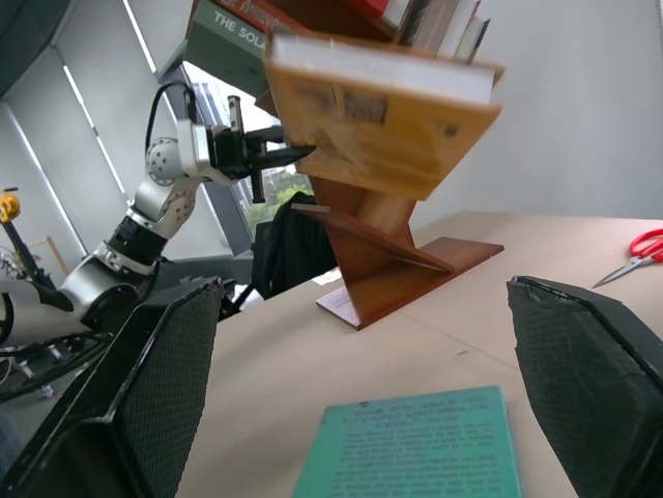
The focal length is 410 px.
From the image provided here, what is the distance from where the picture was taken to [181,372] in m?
0.074

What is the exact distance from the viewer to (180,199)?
46.9cm

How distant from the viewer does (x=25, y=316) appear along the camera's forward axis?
1.262ft

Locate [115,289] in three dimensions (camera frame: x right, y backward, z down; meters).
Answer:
(-0.227, -0.442, 0.046)

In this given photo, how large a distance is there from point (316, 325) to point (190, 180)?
0.288 m

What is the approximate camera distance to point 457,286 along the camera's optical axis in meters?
0.578

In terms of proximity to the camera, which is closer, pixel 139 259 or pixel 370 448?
pixel 370 448

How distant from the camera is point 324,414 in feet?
1.225

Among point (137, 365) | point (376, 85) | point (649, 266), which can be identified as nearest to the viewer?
point (137, 365)

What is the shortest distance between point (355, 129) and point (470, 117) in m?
0.098

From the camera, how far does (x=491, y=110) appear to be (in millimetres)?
280

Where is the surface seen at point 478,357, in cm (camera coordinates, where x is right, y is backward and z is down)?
(15.5, -40.9, 11.1)

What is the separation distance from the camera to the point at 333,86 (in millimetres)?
292

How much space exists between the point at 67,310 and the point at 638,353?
1.588 ft

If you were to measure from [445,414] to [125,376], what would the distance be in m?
0.308

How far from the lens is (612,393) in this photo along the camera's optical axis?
0.063m

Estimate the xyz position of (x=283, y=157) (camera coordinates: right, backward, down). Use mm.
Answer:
(-42, -420, -93)

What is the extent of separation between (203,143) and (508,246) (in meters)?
0.486

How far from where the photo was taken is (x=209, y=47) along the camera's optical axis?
0.446 metres

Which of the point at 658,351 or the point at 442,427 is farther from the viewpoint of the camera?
the point at 442,427

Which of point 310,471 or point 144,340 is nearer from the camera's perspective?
point 144,340

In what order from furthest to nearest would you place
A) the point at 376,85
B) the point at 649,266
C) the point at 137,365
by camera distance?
the point at 649,266
the point at 376,85
the point at 137,365

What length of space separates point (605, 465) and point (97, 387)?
0.263 ft
